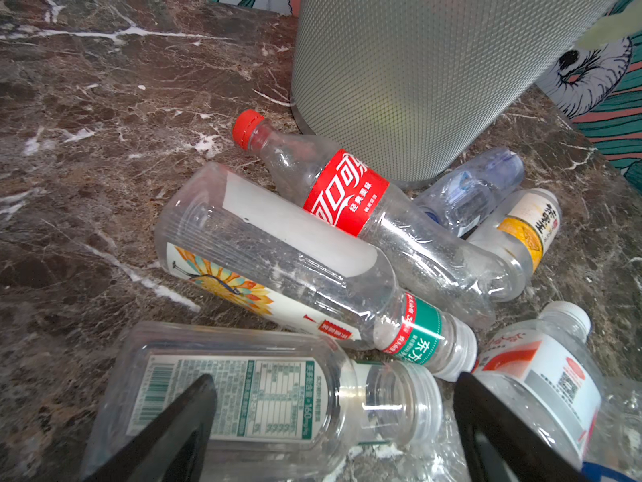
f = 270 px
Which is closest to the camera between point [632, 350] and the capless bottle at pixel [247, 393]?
the capless bottle at pixel [247, 393]
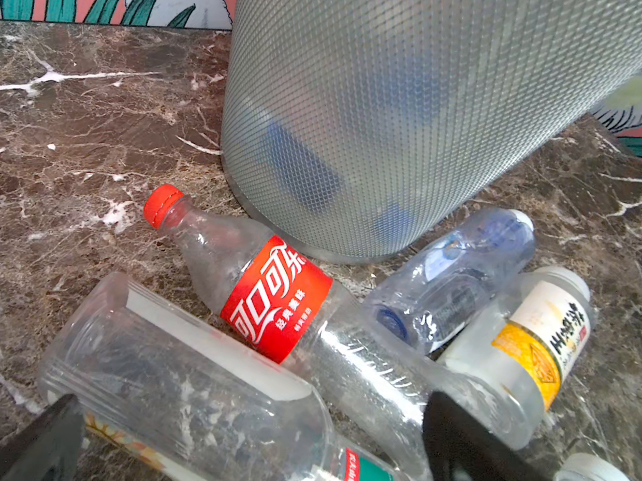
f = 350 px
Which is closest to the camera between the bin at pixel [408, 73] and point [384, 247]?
the bin at pixel [408, 73]
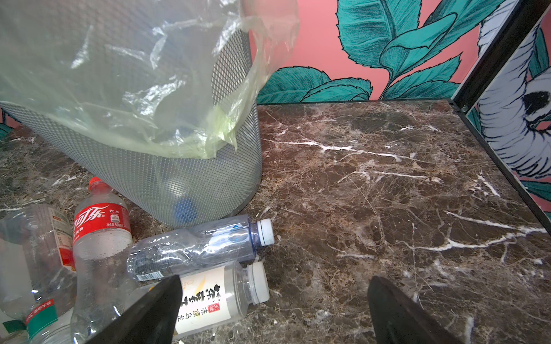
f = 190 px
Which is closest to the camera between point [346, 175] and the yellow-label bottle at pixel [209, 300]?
the yellow-label bottle at pixel [209, 300]
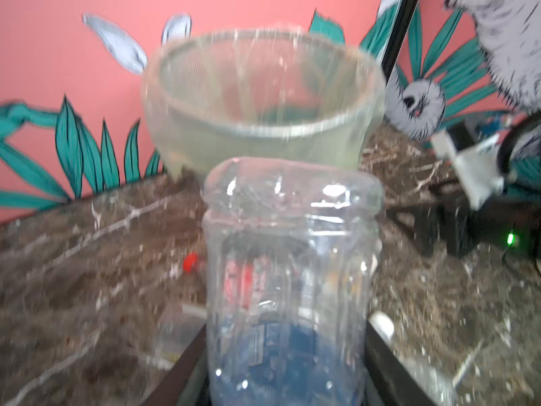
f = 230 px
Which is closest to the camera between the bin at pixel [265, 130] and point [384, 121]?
the bin at pixel [265, 130]
